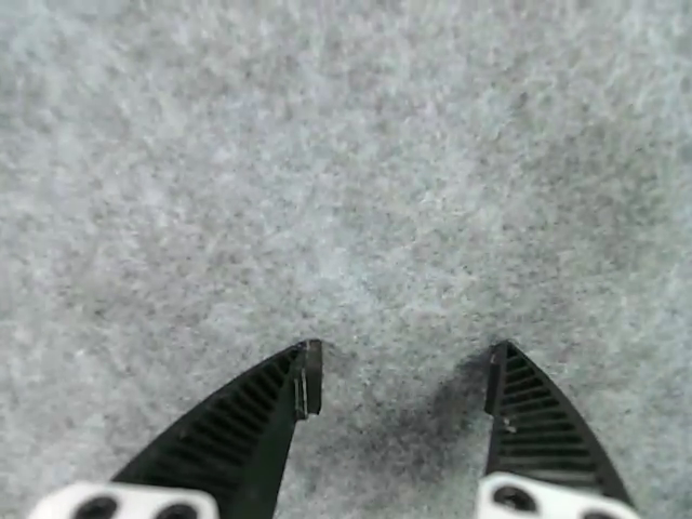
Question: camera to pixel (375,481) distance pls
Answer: 13.6 centimeters

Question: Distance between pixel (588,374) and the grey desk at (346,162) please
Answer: 8.2 centimeters

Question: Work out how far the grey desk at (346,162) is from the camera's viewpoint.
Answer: 10.4 centimeters

